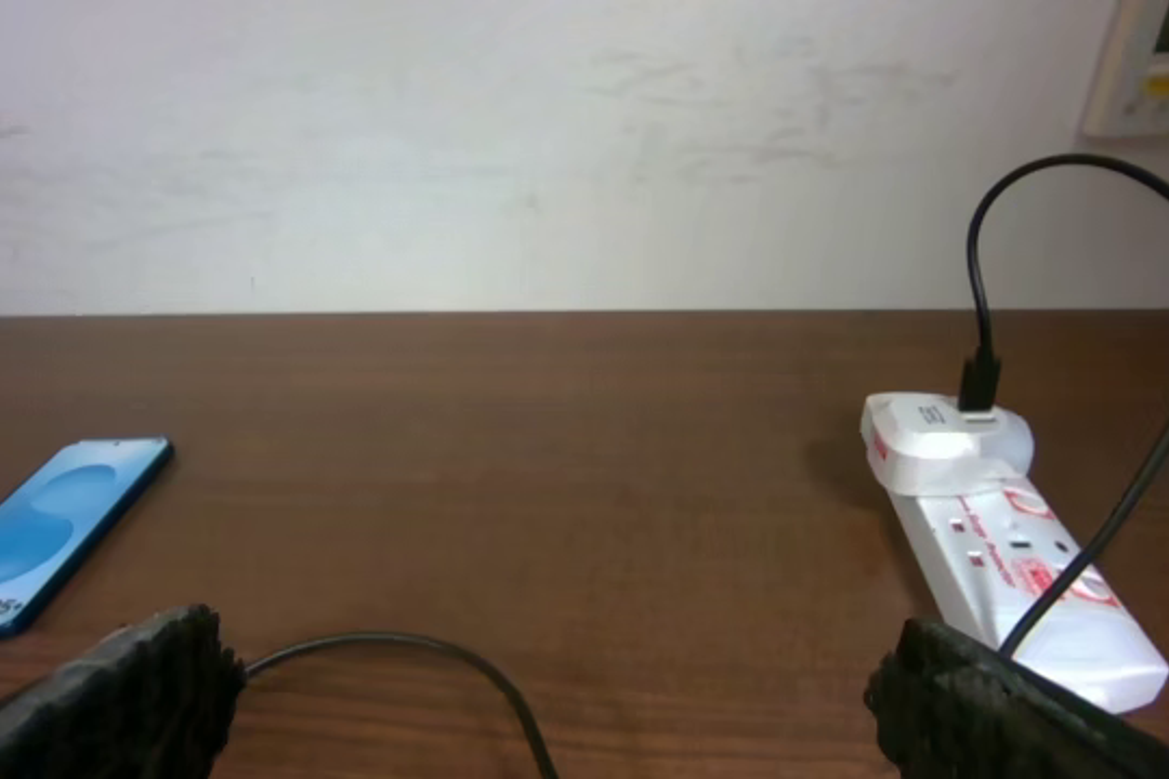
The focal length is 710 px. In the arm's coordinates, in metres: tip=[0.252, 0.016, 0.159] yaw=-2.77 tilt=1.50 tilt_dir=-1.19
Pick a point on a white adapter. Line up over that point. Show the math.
White adapter: pixel (949, 457)
Going straight down, the gripper lands: below the image
Gap right in the image ≈ 0.175 m
Gap up in the image ≈ 0.209 m
Image right, in the arm's axes = (cos(yaw), sin(yaw)) = (cos(-2.77), sin(-2.77)) = (-0.932, -0.363)
Image up, in the arm's axes = (-sin(yaw), cos(yaw)) = (0.363, -0.932)
Move = gap right × image right + gap up × image up = 0.175 × (-0.932, -0.363) + 0.209 × (0.363, -0.932) = (-0.087, -0.258) m
Goal = tip + move = (0.252, 0.016) + (-0.087, -0.258) = (0.165, -0.242) m
Distance to move = √((-0.087)² + (-0.258)²) = 0.272 m
Lined up already (within 0.02 m)? 0.272 ≥ 0.02, so no
